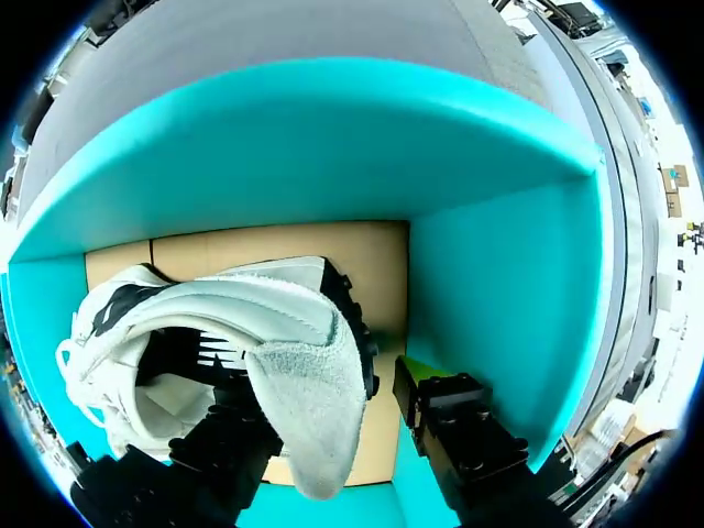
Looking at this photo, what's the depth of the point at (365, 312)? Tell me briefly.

In this image, the depth of the point at (365, 312) is roughly 16.2 centimetres.

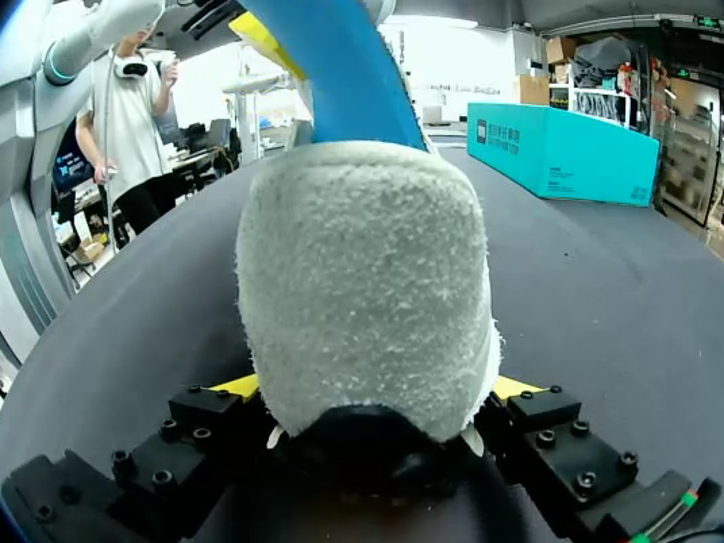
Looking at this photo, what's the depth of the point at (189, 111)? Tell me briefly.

In this image, the depth of the point at (189, 111) is roughly 321.5 centimetres.

